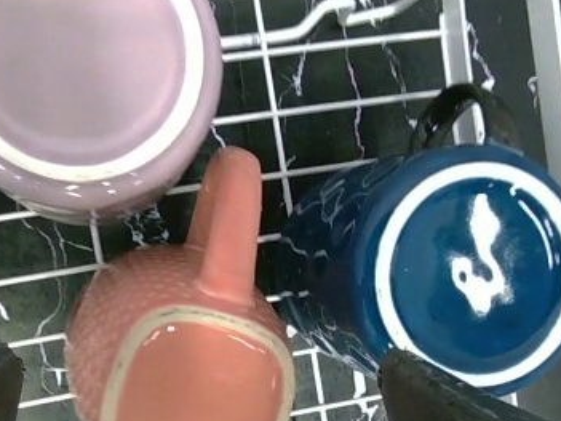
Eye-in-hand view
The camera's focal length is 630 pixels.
In 'from the camera, the terracotta cup seen at 179,356 is on the ___ of the dark blue mug', which option is correct, left or right?
left
Scanning the image like a line of Arabic text, which would you come to first, the dark blue mug or the terracotta cup seen at 179,356?
the dark blue mug
Scanning the photo from top to bottom, which of the mauve cup seen at 72,58 or the dark blue mug would you reach last?
the dark blue mug
